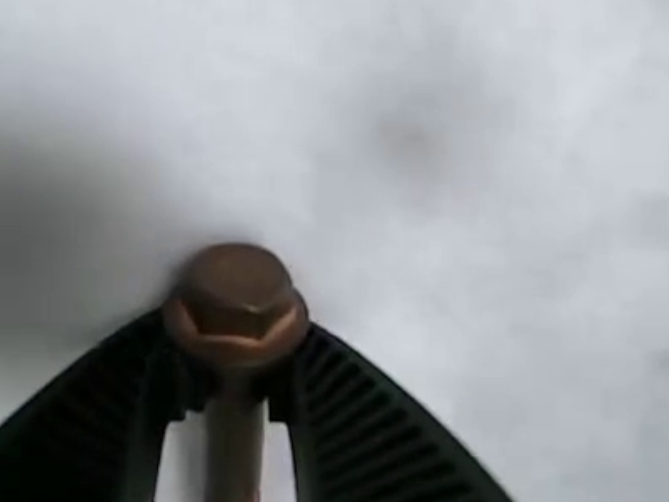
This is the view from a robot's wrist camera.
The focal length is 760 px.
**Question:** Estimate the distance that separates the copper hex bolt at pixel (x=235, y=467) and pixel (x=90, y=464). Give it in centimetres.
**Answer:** approximately 4.3 cm

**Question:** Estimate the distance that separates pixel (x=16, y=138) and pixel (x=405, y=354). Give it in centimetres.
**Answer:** approximately 7.2 cm

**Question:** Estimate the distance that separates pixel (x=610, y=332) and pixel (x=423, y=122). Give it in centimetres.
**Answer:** approximately 5.1 cm

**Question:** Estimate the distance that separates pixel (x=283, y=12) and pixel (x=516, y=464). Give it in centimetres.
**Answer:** approximately 9.5 cm

